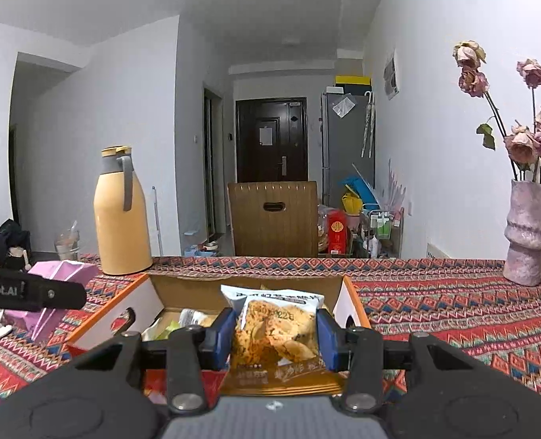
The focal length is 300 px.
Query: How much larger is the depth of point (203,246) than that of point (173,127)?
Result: 0.49 m
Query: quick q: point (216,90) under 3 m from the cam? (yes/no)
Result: no
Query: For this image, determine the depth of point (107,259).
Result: 0.64 m
